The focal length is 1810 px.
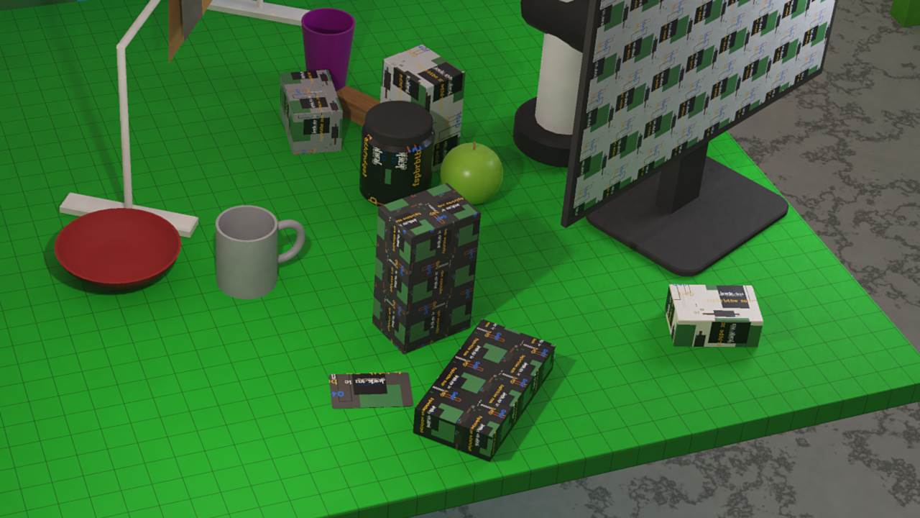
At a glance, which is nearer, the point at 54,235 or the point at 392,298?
the point at 392,298

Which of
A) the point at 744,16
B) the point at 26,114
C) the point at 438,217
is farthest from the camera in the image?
the point at 26,114

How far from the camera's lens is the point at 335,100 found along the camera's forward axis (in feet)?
7.373

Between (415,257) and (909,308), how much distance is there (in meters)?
1.936

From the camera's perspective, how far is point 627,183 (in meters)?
2.053

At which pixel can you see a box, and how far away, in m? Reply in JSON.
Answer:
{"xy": [310, 112], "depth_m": 2.222}

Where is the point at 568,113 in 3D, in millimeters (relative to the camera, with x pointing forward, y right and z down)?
(2252, 136, -181)

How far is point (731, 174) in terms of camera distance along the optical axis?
227.1cm

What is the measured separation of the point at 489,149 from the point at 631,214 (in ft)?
0.621

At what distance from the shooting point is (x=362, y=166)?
216.4 centimetres

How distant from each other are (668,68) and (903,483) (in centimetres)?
143.9

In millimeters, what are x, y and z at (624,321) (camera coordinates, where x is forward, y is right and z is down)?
(2040, 185, 70)

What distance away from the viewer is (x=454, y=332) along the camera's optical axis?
199.7cm

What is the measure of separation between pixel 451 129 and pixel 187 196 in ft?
1.090

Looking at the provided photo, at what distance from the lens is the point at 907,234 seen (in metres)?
3.781

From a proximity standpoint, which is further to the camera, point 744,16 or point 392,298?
point 744,16

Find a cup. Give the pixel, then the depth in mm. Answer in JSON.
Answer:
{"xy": [328, 42], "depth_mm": 2300}

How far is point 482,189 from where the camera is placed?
7.082 feet

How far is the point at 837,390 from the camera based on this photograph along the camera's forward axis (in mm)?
1971
